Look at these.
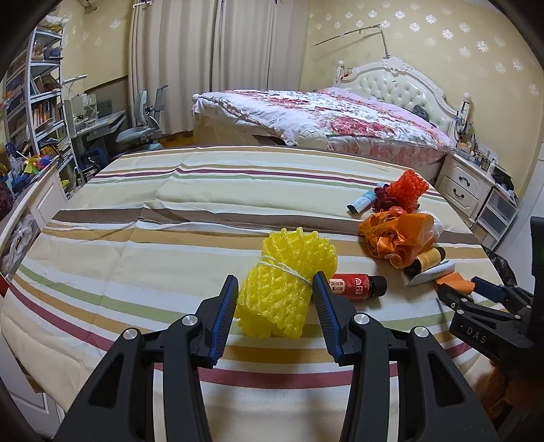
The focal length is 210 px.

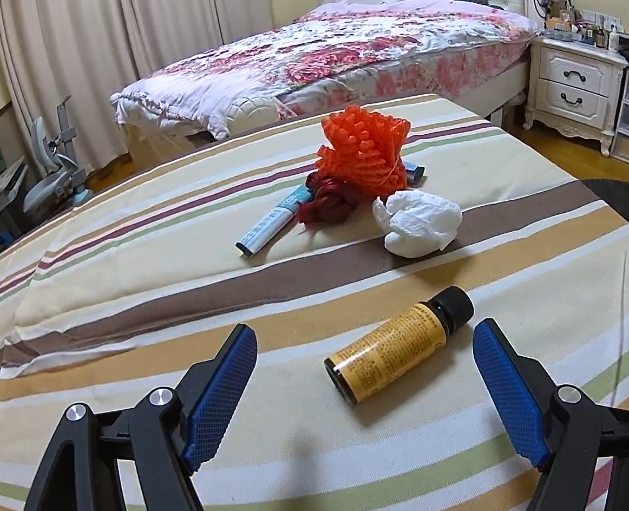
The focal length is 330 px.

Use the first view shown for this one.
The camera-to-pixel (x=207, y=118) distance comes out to 1.46 meters.
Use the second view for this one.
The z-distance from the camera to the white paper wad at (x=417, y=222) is 0.16 meters.
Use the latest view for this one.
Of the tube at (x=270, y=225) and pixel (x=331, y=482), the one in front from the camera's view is pixel (x=331, y=482).
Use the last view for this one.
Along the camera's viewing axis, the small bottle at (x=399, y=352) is 0.13 meters out.
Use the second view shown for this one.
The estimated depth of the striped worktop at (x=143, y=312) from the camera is 0.21 meters.
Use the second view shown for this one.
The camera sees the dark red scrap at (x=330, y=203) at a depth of 0.21 meters.
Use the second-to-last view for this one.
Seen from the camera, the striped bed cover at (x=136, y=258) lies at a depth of 0.18 meters.
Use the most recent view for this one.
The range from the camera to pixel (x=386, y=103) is 0.38 meters.
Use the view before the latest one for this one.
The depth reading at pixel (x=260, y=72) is 2.31 meters.
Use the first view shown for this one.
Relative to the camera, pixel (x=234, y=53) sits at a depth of 1.94 meters.
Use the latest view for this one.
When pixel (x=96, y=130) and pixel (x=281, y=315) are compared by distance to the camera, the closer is pixel (x=281, y=315).
